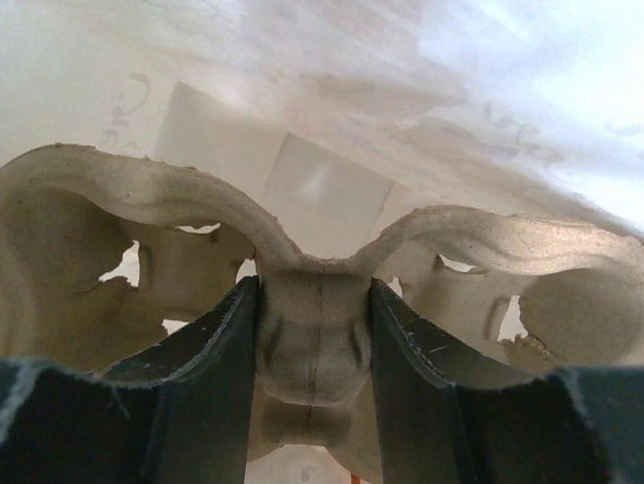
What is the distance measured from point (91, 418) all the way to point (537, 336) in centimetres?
16.4

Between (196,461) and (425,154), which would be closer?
(196,461)

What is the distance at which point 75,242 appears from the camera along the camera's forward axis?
5.58 inches

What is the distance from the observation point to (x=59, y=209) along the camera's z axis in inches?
5.22

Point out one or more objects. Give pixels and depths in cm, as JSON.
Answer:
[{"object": "moulded pulp cup carrier", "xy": [313, 340], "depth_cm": 12.2}]

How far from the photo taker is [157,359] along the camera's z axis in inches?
3.15

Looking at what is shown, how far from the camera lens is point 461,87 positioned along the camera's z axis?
238mm

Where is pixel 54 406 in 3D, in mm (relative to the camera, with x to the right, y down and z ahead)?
(-23, 14, 36)

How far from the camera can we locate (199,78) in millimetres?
236

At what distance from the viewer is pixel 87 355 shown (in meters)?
0.15

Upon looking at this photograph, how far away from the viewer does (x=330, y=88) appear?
0.24 meters

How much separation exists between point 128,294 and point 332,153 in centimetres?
13.7

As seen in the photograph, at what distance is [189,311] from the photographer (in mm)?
169

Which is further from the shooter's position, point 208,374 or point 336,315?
point 336,315

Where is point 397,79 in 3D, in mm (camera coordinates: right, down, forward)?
(42, -90, 237)

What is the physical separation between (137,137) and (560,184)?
251 mm

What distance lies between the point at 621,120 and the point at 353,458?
237 millimetres
